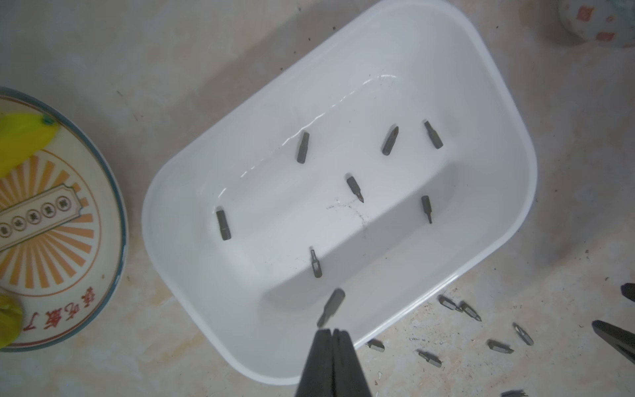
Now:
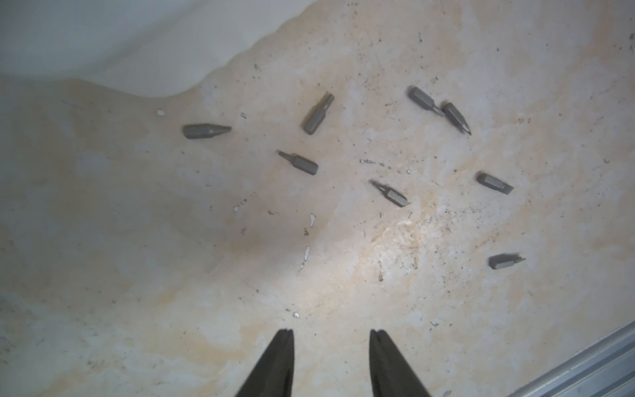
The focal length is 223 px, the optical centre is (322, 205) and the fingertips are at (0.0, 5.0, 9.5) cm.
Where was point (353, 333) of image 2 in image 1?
out of view
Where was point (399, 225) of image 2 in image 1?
[436, 375]
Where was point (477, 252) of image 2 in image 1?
[492, 389]
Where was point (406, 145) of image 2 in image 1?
[439, 327]
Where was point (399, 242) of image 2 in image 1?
[437, 386]
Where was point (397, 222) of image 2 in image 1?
[435, 373]
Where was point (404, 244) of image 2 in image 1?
[440, 387]
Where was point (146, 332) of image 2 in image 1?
out of view
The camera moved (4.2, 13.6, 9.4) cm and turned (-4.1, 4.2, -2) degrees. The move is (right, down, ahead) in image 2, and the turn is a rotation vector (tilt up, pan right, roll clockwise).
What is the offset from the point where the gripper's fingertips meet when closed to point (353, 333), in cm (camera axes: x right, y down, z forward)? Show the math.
Same point in image 1: out of view, so can't triangulate
Depth ≈ 15.9 cm
Right of the camera ≈ 2.2 cm
Down from the camera ≈ 8.6 cm
Offset = (right, down, depth) − fingertips = (2.2, 8.6, 15.9) − (0.0, 5.0, 9.5) = (2.2, 3.6, 6.4) cm
Between the fingers? no
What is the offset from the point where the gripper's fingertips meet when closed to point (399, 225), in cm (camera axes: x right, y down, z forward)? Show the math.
Same point in image 1: (436, 375)
Lens distortion: small, but non-square pixels can throw off triangulation
Depth ≈ 14.9 cm
Right of the camera = (x − centre x) × depth / focal length = (399 − 322) × 14.9 / 223 = 5.1 cm
Down from the camera = (y − centre y) × depth / focal length = (225 − 205) × 14.9 / 223 = 1.3 cm
Offset = (right, down, depth) − fingertips = (5.1, 1.3, 14.9) − (0.0, 5.0, 9.5) = (5.1, -3.7, 5.4) cm
Between the fingers? no
